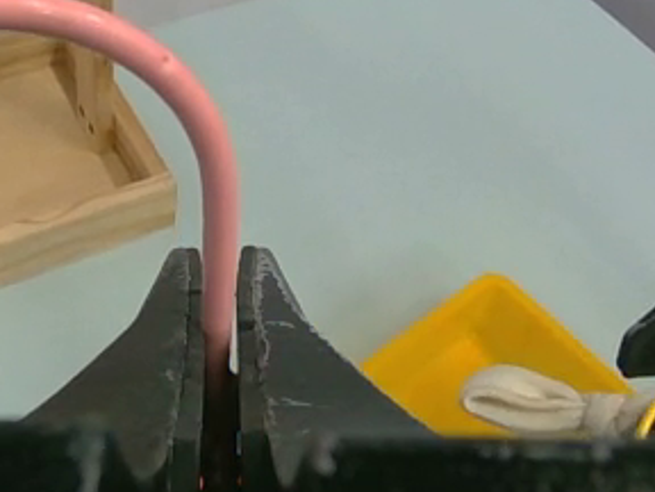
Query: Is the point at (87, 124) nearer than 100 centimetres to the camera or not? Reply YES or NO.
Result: YES
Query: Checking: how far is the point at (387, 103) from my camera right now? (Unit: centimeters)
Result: 87.5 centimetres
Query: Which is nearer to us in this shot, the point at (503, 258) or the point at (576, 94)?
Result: the point at (503, 258)
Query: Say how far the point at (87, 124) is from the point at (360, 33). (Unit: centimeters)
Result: 32.2 centimetres
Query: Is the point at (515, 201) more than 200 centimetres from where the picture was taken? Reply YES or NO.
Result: NO
